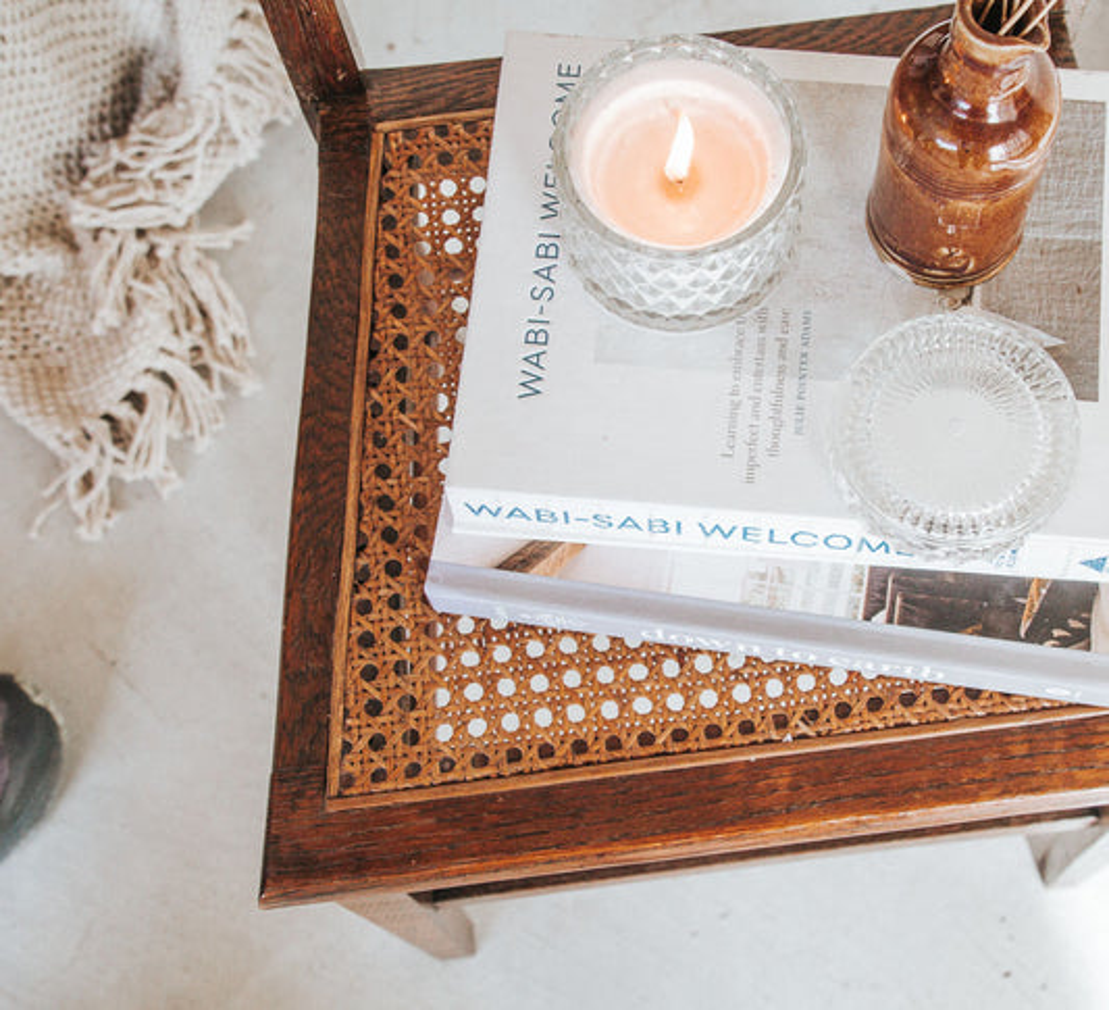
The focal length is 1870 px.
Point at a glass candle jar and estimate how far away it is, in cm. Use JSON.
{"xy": [679, 182], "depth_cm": 68.3}
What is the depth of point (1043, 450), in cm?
69.4
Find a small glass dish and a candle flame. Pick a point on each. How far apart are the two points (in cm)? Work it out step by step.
Small glass dish: at (956, 436), depth: about 70.4 cm
Candle flame: at (681, 153), depth: about 67.2 cm
Gap in the image plane: about 14.6 cm
Depth gap = 70.4 - 67.2 = 3.2 cm
Distance = sqrt(gap in the image plane^2 + depth gap^2) = sqrt(14.6^2 + 3.2^2) = 14.9 cm
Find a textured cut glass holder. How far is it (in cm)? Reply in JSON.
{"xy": [662, 267], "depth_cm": 66.8}
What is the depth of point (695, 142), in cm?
69.3
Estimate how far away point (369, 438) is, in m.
0.79
